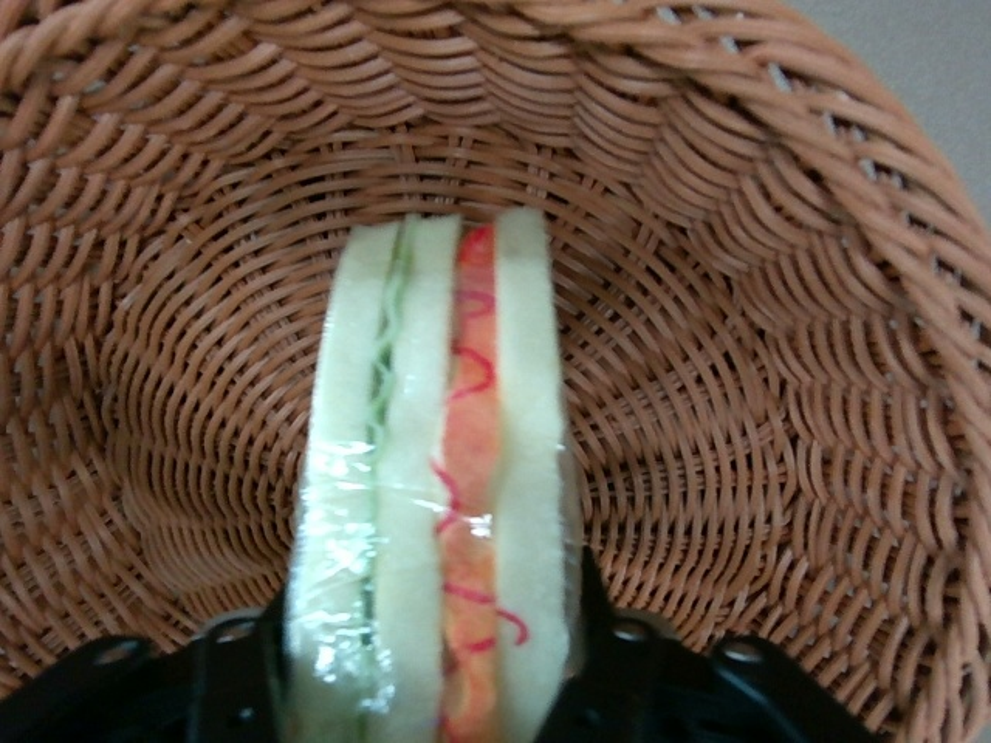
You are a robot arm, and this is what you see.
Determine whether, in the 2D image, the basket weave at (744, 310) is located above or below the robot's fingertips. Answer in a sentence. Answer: In the 2D image, the basket weave at (744, 310) is above the robot's fingertips.
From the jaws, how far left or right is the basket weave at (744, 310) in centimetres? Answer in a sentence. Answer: The left/right displacement of the basket weave at (744, 310) relative to the tool tip is 7.6 centimetres to the right.
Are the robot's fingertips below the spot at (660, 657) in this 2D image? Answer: No.
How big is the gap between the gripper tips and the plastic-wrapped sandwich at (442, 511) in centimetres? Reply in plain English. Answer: Straight-line range from the fingertips to the plastic-wrapped sandwich at (442, 511): 6.0 centimetres.
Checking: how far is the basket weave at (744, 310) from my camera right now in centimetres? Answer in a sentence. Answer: The scene depth at the basket weave at (744, 310) is 15.6 centimetres.
